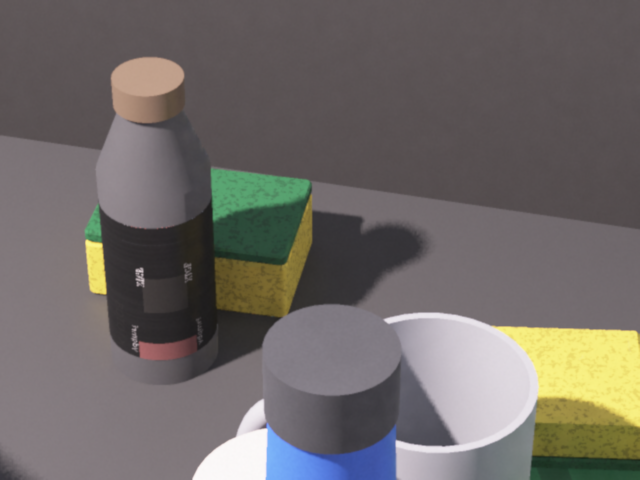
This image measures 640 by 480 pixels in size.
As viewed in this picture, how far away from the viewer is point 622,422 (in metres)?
0.782

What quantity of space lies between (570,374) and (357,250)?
15.6cm

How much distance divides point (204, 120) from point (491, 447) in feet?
2.081

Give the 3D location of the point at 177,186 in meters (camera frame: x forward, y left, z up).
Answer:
(0.780, 0.060, 0.022)

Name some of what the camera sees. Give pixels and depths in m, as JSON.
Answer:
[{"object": "bottle", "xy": [157, 229], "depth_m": 0.788}]

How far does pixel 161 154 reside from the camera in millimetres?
774

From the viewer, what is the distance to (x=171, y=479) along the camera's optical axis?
0.794 metres

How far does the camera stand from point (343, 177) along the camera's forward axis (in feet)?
4.168

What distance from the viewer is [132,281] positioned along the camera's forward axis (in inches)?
31.80

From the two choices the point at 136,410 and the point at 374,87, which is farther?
the point at 374,87

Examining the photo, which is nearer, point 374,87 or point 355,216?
point 355,216

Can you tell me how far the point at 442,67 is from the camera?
3.933 ft

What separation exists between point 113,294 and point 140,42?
45.2 cm

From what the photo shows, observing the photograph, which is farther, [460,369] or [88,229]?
[88,229]

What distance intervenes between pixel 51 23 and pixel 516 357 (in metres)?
0.629

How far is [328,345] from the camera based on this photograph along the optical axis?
0.402 meters

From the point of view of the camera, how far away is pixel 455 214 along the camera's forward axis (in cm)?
94.5

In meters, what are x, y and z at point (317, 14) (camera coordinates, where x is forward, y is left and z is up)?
(1.198, 0.002, 0.145)
